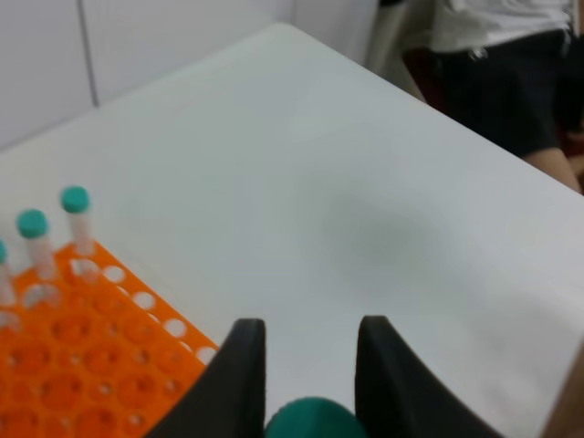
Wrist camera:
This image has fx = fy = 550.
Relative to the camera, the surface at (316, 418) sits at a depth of 4.1 inches.
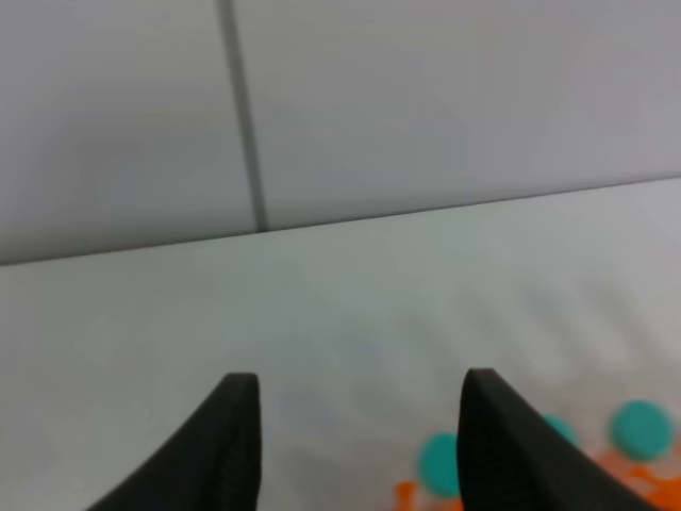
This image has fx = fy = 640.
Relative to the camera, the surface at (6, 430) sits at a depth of 13.8 inches.
